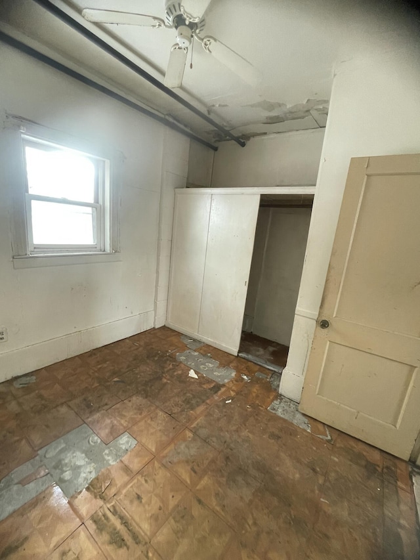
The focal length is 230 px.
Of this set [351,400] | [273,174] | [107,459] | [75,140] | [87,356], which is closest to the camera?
[107,459]

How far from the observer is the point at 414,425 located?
1.58m

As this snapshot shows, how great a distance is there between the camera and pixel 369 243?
1.58 m

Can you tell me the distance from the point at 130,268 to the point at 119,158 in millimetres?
1260

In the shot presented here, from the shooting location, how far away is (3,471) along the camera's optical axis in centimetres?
133

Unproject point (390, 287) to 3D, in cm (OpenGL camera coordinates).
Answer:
(123, -5, -154)

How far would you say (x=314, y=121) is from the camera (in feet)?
8.27

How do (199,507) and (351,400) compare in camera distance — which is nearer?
(199,507)

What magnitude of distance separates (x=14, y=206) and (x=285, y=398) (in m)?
2.94

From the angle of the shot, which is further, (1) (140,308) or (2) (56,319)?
(1) (140,308)

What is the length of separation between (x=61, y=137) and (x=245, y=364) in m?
2.96

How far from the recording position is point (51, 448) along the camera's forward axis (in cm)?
149

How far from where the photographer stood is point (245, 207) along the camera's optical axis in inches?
101

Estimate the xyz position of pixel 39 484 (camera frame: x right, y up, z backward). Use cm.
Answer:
(-98, -116, -129)

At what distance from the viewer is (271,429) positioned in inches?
71.3

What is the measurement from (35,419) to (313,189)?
299 centimetres

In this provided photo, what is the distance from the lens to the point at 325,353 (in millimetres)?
1828

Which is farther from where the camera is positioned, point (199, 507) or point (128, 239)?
point (128, 239)

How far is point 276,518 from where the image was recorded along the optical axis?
123 cm

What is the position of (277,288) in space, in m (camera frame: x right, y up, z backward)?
(1.03, -0.13, -3.42)

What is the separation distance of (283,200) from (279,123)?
0.87 metres

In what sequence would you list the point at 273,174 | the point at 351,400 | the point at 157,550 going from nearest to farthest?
the point at 157,550
the point at 351,400
the point at 273,174

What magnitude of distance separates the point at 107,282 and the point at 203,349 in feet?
4.73
